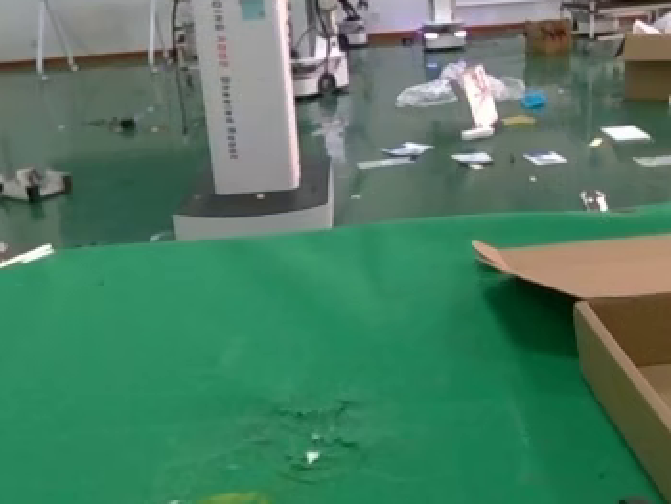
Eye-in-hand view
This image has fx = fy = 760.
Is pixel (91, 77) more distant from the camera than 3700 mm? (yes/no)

yes

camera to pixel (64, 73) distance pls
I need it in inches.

244.3 in

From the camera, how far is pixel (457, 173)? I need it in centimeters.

339.3 cm

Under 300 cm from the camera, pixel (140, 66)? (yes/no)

no

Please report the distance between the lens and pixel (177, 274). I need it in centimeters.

73.5 cm

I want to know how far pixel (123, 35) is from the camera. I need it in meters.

6.279 m

